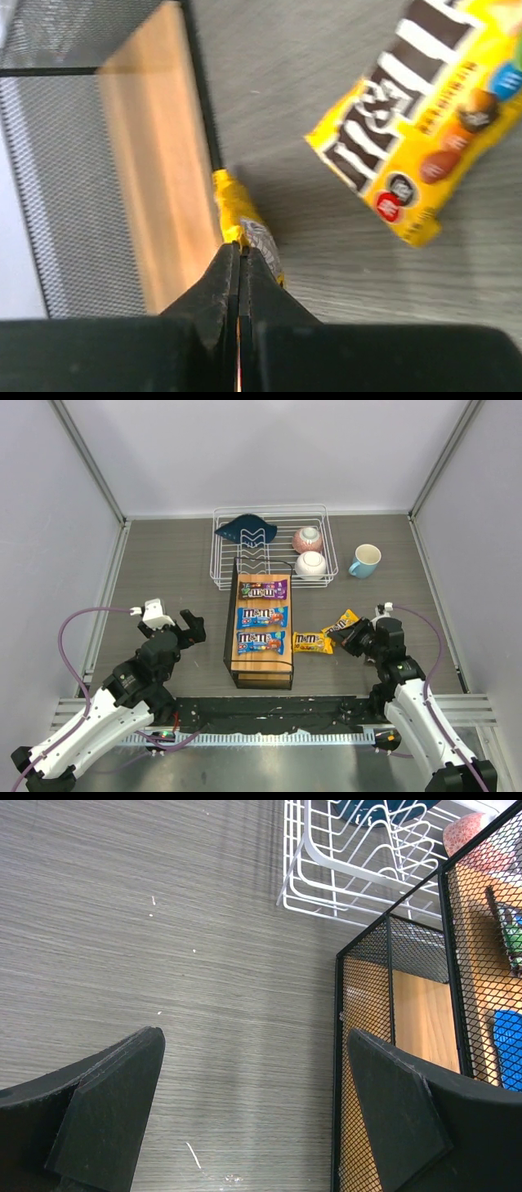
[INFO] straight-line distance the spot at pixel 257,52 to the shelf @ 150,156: 133 mm
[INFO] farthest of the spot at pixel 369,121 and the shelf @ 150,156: the shelf @ 150,156
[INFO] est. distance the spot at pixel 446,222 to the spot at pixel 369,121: 49 mm
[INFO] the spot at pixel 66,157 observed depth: 570 mm
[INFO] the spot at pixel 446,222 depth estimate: 163 mm
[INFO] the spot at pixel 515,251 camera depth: 145 mm
